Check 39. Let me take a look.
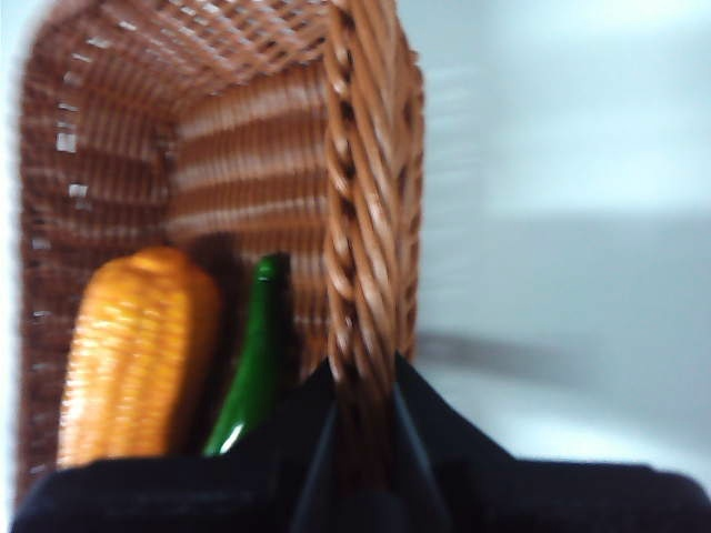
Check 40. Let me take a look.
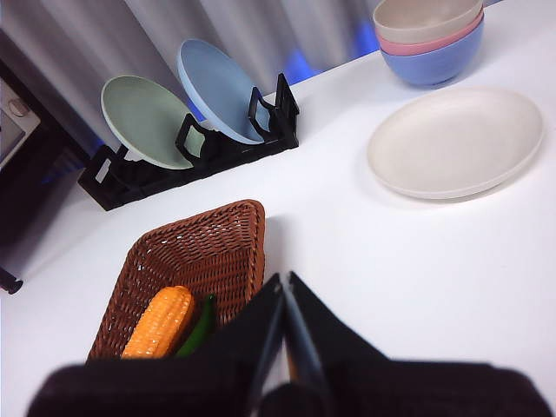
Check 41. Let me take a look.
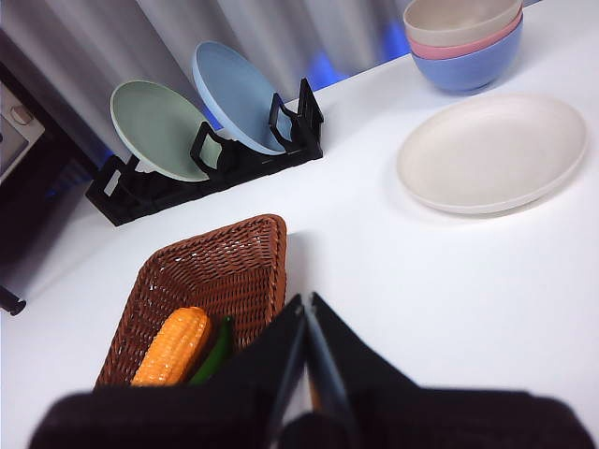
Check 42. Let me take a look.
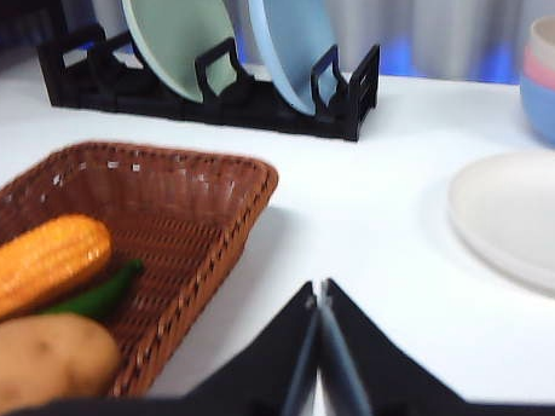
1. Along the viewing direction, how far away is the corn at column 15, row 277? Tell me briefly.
About 13.6 inches.
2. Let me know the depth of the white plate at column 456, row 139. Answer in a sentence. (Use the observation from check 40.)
It's about 19.7 inches away.
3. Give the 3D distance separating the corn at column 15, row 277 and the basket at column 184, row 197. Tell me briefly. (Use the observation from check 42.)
About 5.9 inches apart.
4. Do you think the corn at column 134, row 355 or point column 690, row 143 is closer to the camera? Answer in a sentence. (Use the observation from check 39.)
It's point column 690, row 143.
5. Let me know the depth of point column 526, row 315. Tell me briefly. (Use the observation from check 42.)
14.7 inches from the camera.
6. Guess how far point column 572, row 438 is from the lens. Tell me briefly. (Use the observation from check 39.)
7.0 inches or so.
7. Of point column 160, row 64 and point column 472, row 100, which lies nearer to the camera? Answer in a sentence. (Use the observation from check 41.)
That would be point column 472, row 100.
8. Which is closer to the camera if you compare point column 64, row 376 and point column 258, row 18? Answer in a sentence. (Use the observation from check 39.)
Point column 258, row 18 is closer.
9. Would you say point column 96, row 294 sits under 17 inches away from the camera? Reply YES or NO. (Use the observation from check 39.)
YES
